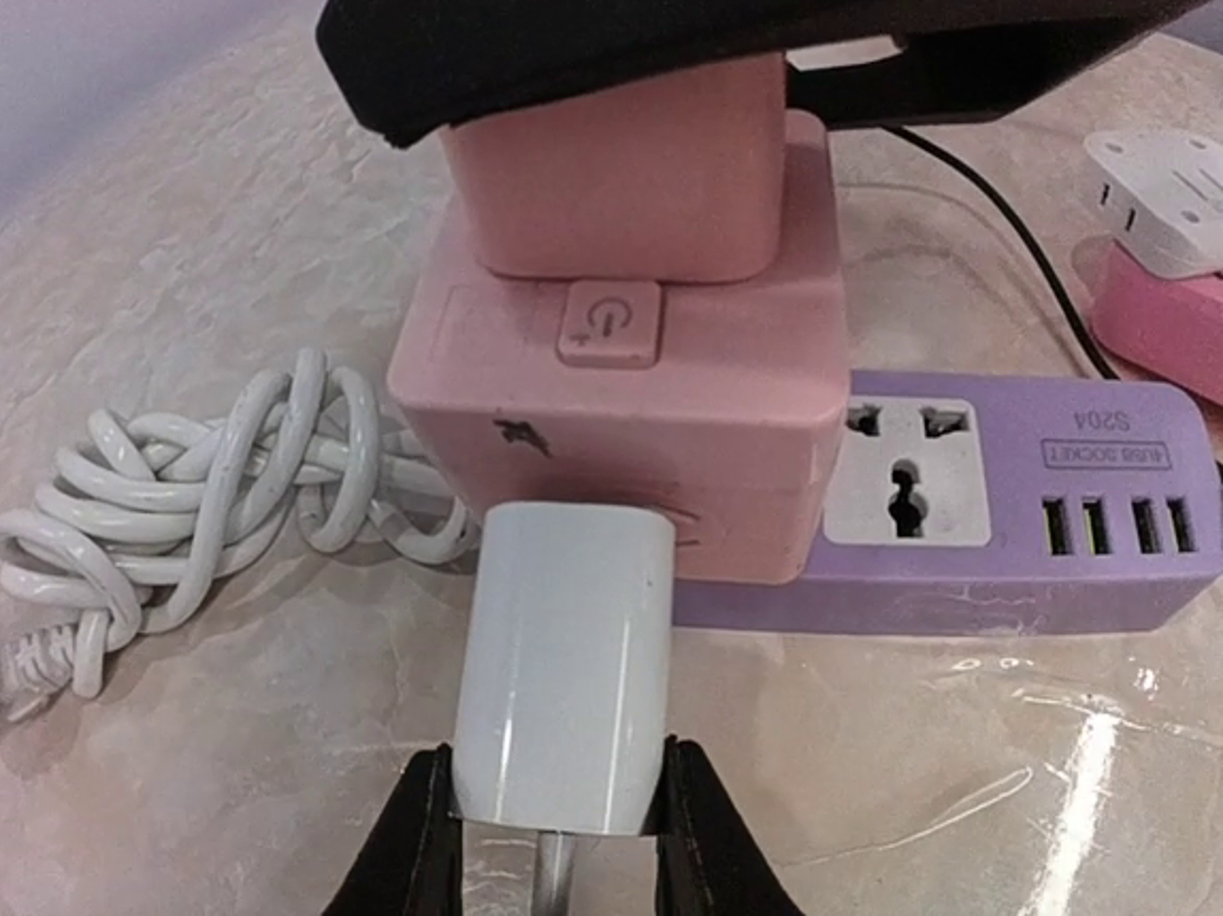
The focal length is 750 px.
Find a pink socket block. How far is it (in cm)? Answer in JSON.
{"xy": [708, 424], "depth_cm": 8.7}
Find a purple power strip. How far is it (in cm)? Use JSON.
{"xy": [1068, 446], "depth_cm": 13.2}
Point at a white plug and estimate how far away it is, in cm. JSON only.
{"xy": [1160, 180], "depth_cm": 15.3}
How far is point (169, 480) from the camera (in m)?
0.173
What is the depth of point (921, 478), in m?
0.136
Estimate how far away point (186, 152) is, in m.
0.377
